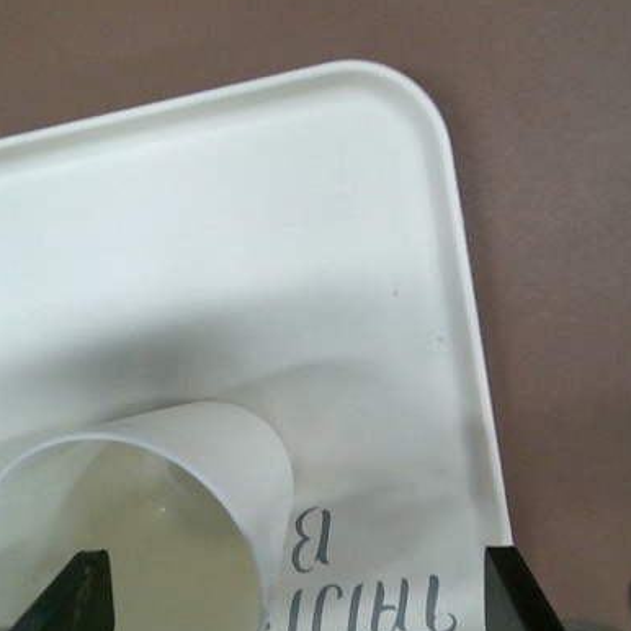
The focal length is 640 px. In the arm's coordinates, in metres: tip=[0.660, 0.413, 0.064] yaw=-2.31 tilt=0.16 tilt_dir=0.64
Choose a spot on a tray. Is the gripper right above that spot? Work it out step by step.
Tray: at (249, 244)
Spot straight below the gripper: (335, 479)
Error right in the image ≈ -0.029 m
Error up in the image ≈ 0.084 m
Image right, in the arm's axes = (cos(yaw), sin(yaw)) = (cos(-2.31), sin(-2.31)) = (-0.674, -0.739)
Image up, in the arm's axes = (-sin(yaw), cos(yaw)) = (0.739, -0.674)
Move = error right · image right + error up · image up = -0.029 · (-0.674, -0.739) + 0.084 · (0.739, -0.674) = (0.082, -0.035) m
Goal = tip + move = (0.660, 0.413) + (0.082, -0.035) = (0.742, 0.378) m
Length of the move = √(0.082² + (-0.035)²) = 0.089 m
Lined up (within 0.02 m)? 0.089 ≥ 0.02, so no
